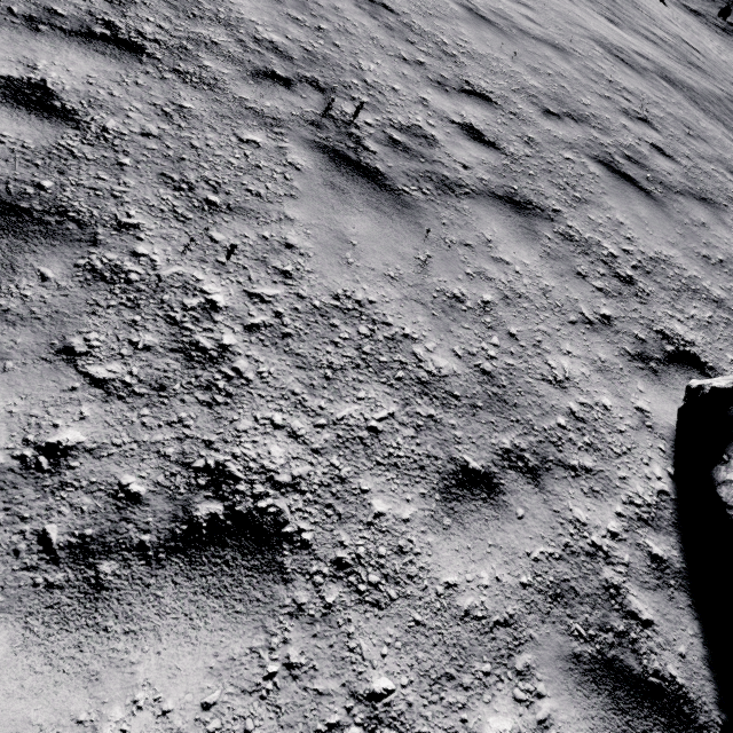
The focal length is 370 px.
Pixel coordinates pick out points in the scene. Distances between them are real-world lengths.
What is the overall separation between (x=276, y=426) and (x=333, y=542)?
66 centimetres

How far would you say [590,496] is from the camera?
7.86 feet

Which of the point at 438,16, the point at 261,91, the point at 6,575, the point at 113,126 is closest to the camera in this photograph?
the point at 6,575

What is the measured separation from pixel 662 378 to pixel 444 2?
7143 millimetres

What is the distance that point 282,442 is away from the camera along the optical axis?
197 centimetres

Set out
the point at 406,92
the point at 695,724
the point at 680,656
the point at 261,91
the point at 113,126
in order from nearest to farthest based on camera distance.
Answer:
the point at 695,724 < the point at 680,656 < the point at 113,126 < the point at 261,91 < the point at 406,92

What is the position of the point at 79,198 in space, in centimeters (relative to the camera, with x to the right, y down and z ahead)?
(-180, -105, 230)

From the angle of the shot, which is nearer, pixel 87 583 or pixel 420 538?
pixel 87 583

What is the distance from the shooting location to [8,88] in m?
2.54

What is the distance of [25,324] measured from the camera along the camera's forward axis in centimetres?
185

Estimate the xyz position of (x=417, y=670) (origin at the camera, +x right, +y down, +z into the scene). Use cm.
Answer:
(23, 136, 164)

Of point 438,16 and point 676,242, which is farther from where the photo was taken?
point 438,16

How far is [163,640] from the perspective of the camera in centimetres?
144

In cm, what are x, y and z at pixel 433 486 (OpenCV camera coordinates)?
(39, 69, 211)

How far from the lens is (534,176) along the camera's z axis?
4.30 meters

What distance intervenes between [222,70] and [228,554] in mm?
4078

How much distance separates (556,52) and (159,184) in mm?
8078

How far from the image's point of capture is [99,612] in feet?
4.66

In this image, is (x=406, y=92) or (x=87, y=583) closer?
(x=87, y=583)

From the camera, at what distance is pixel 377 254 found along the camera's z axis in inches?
114

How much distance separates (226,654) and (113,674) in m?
0.39

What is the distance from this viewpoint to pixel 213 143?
115 inches

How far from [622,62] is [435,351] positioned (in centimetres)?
1014
